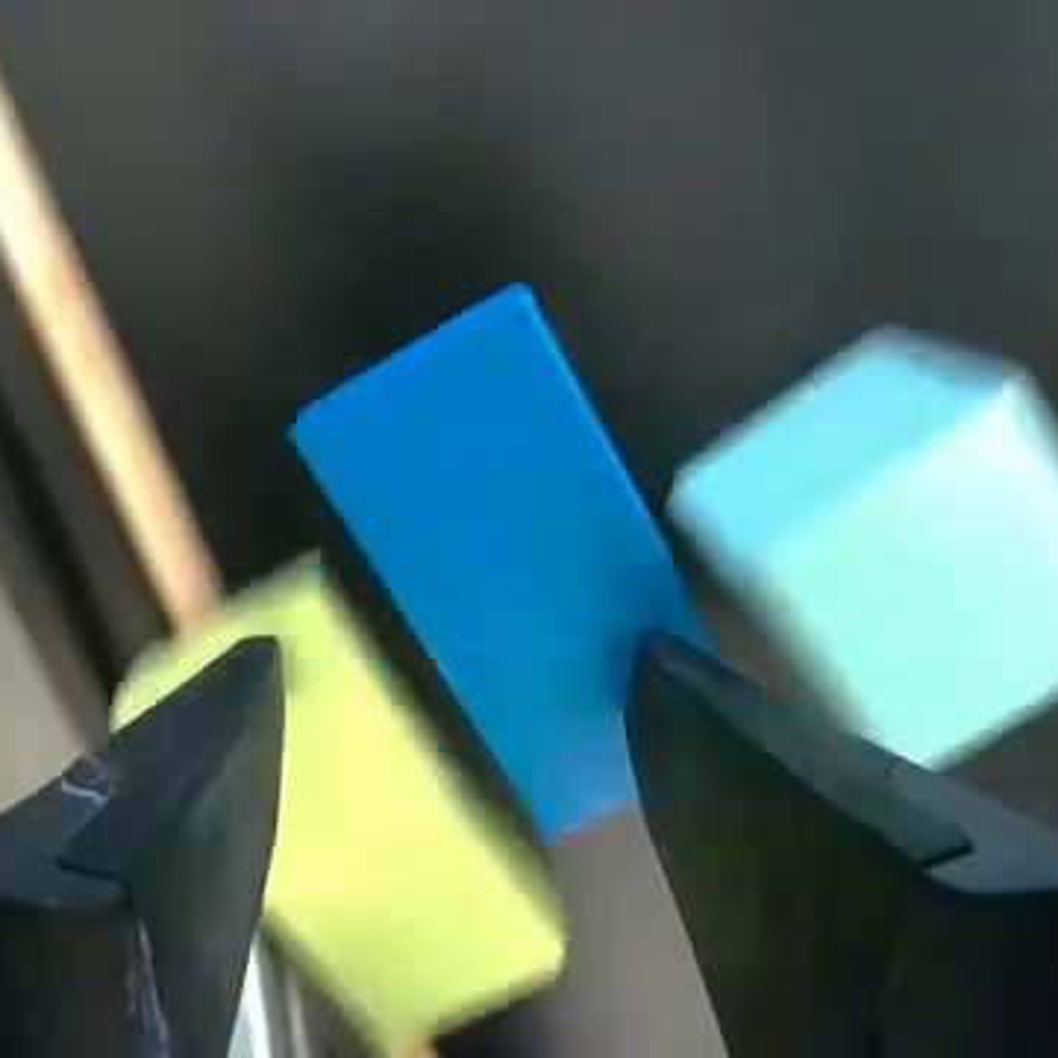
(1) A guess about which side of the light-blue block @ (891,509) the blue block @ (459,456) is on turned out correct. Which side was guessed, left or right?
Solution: left
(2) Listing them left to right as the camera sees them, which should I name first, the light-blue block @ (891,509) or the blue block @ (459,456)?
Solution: the blue block
